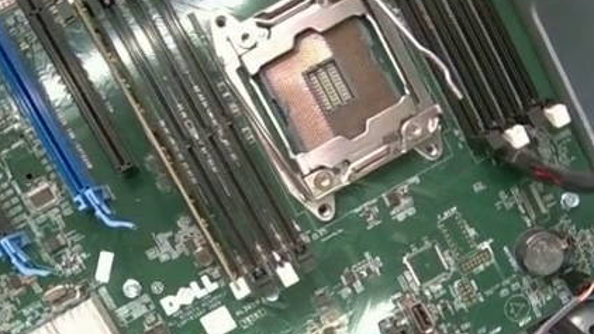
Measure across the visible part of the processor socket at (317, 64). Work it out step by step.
Actual size ≈ 8.4 cm
Edges: (281, 0), (376, 168)
Apparent size = √((376 - 281)² + (168 - 0)²) = 193 px
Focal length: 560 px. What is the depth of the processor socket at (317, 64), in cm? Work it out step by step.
Depth = focal length · actual size / apparent size = 560 · 8.4 / 193 = 24.4 cm
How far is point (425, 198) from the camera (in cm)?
25.3
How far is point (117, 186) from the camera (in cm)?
24.6
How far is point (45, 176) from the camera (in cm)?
24.4
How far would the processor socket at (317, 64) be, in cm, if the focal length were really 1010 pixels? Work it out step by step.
Depth = focal length · actual size / apparent size = 1010 · 8.4 / 193 = 44.0 cm
